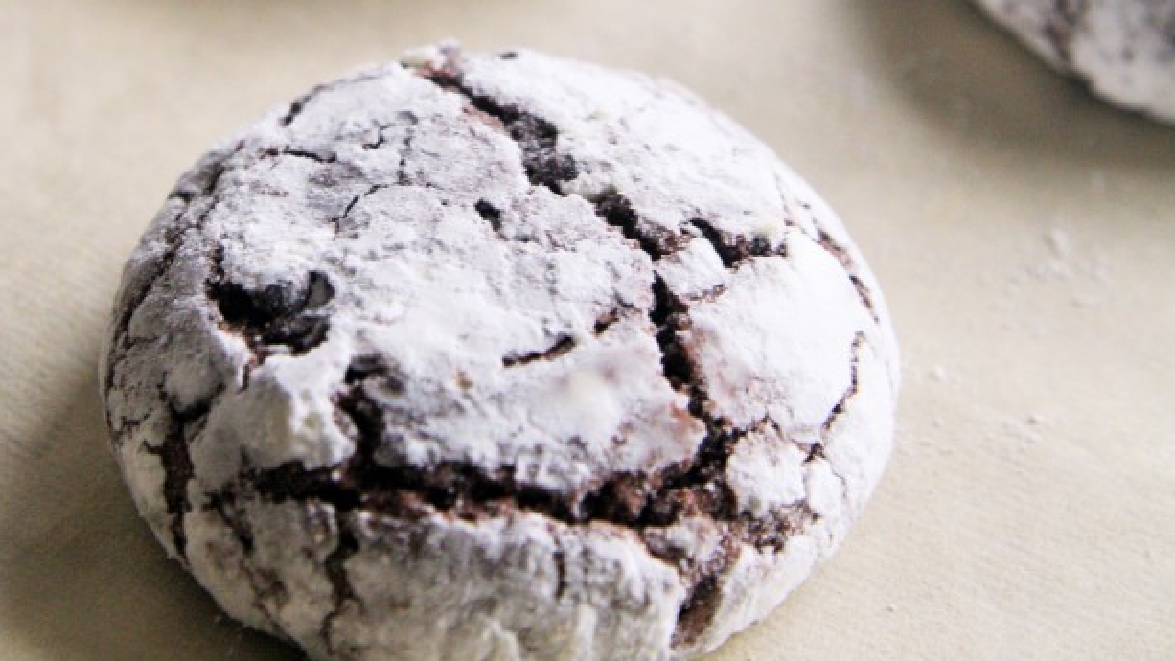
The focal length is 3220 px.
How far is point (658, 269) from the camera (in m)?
0.224
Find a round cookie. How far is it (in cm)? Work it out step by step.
Position in the image: (501, 378)
Opposite edges: (102, 364), (892, 391)
Size in pixels = sqrt((892 - 102)**2 + (391 - 364)**2) = 790 px
Actual size ~ 5.4 cm
Depth = focal length * actual size / size in pixels = 3220 * 5.4 / 790 = 22.0 cm
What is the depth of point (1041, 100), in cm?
26.1
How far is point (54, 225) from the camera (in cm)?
24.8
